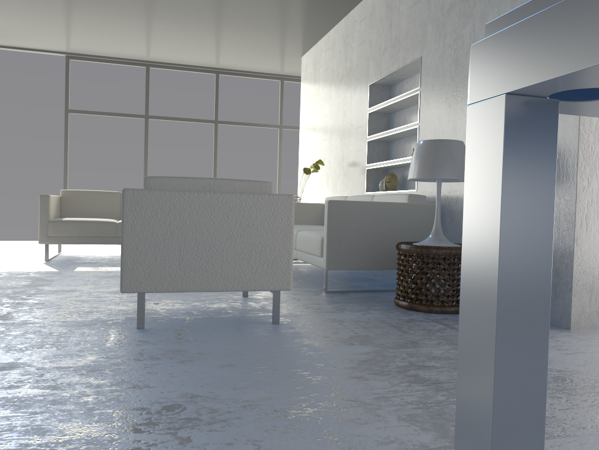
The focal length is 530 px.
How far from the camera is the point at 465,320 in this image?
0.91 meters

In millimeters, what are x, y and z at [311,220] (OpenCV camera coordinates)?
(115, -46, 5127)

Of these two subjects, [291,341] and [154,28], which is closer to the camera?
[291,341]

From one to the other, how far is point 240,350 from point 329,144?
4.07 metres

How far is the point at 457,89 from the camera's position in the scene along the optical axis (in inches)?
134

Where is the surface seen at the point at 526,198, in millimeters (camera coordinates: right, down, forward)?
(360, -42, 836)

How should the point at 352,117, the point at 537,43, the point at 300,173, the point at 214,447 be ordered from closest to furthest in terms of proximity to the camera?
the point at 537,43
the point at 214,447
the point at 352,117
the point at 300,173

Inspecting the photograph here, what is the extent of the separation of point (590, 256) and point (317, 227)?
95.8 inches

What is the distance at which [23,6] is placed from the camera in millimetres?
5343

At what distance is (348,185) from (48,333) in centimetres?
352

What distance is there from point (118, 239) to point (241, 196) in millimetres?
2900

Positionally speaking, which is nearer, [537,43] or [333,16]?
[537,43]

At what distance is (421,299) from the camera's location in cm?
298

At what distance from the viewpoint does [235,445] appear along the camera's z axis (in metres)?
1.17

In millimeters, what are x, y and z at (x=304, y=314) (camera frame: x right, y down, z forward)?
(24, 450, 2644)

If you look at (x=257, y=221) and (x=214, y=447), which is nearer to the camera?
(x=214, y=447)

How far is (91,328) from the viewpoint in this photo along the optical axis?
222cm

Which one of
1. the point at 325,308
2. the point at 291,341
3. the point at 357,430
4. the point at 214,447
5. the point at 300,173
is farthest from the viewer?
the point at 300,173

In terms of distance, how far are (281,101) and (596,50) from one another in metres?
7.38

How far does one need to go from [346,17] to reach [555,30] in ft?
16.2

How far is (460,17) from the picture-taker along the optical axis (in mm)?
3383

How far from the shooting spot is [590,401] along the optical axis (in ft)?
4.99

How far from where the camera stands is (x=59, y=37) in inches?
249
